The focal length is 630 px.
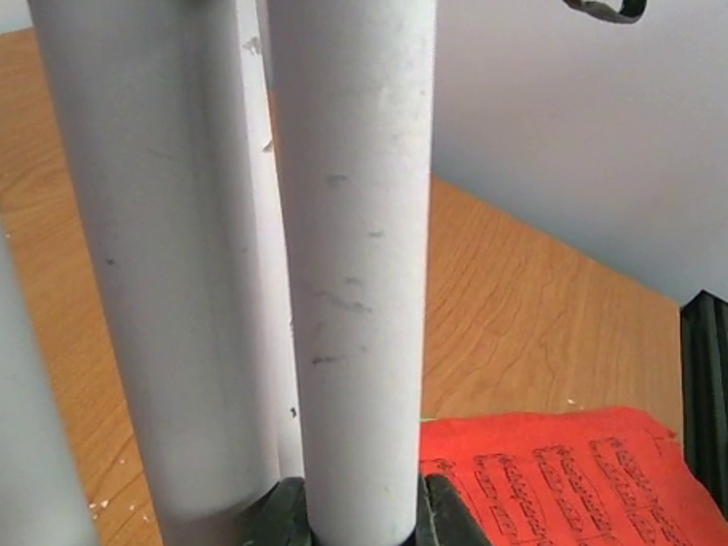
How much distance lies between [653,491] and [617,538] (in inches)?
2.37

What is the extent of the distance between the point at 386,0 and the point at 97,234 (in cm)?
3.8

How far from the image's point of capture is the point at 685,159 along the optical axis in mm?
610

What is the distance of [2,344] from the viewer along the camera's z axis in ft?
0.215

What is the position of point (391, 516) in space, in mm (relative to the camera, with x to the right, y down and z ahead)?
(3, 29, 73)

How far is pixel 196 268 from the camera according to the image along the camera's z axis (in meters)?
0.068

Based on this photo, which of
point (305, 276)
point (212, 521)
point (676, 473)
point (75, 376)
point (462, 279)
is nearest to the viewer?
point (305, 276)

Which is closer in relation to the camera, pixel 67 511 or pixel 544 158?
pixel 67 511

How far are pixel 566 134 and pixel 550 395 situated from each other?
0.297 metres

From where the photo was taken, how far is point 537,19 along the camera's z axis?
1.966 ft

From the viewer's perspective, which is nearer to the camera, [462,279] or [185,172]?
[185,172]

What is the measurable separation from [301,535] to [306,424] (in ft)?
0.056

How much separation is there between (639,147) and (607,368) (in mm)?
240

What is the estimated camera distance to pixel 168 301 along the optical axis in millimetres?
68

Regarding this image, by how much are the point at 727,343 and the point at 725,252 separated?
3.92 inches

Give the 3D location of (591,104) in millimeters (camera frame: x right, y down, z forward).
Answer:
(223, -165, 616)

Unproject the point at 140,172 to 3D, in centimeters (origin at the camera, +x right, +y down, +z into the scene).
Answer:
(-2.2, -1.0, 6.2)

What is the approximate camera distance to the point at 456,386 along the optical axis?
43.8 cm

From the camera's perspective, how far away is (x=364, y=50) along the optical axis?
2.06 inches

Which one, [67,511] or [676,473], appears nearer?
[67,511]

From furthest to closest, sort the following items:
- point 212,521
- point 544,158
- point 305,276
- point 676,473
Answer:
point 544,158 → point 676,473 → point 212,521 → point 305,276

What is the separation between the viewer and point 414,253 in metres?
0.062

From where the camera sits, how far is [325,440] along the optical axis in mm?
69
